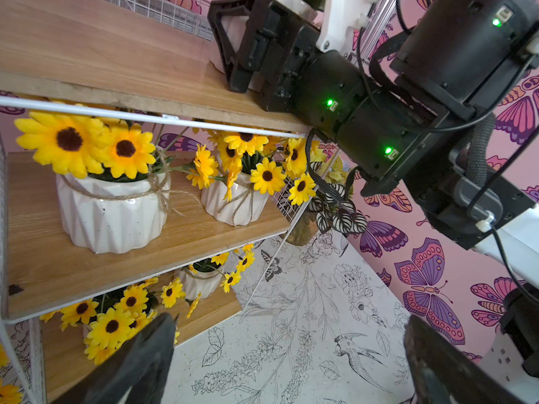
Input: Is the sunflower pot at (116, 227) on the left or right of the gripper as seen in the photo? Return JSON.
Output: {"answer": "left"}
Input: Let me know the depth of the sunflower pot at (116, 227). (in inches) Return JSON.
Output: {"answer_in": 7.9}
